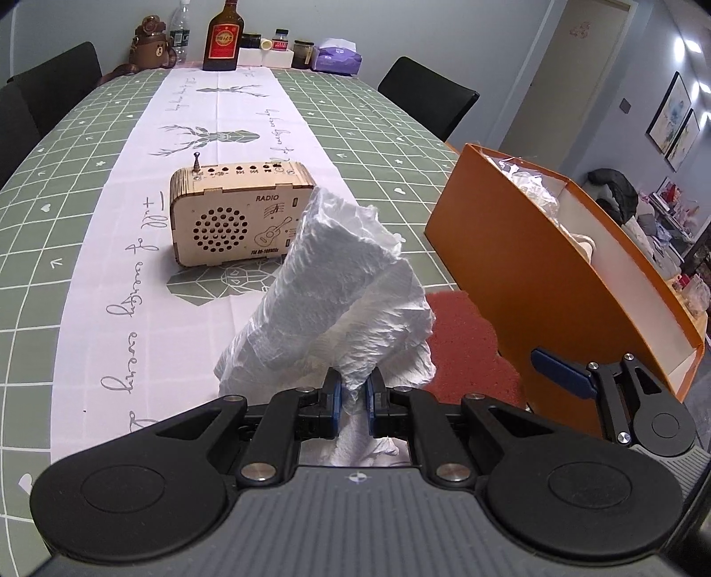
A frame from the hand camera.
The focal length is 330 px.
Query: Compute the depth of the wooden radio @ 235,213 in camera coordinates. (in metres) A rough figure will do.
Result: Around 0.22 metres.
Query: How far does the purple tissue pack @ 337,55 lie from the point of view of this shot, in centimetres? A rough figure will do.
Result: Depth: 84 centimetres.
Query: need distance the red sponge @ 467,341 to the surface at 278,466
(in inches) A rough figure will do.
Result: 8 inches
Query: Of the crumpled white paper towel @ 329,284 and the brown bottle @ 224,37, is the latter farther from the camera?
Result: Yes.
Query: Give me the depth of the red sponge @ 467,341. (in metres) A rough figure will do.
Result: The camera is 0.23 metres from the red sponge @ 467,341.
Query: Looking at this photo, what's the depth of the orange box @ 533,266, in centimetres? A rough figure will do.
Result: 23 centimetres or so.
